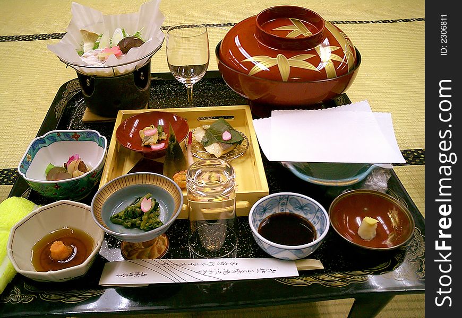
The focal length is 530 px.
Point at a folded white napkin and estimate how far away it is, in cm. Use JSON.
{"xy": [329, 135], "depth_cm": 65.1}
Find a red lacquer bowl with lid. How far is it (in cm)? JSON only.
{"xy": [287, 60], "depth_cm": 66.2}
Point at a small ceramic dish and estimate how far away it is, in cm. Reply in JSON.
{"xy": [331, 172], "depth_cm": 63.1}
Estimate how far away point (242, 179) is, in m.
0.64
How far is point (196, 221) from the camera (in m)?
0.59
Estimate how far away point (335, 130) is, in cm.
65.9
